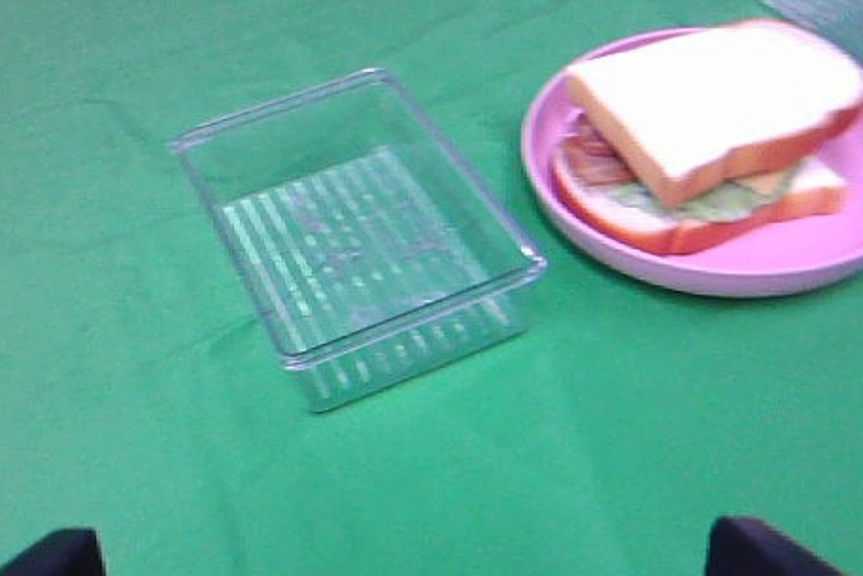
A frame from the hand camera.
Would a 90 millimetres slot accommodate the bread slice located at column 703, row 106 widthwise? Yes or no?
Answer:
no
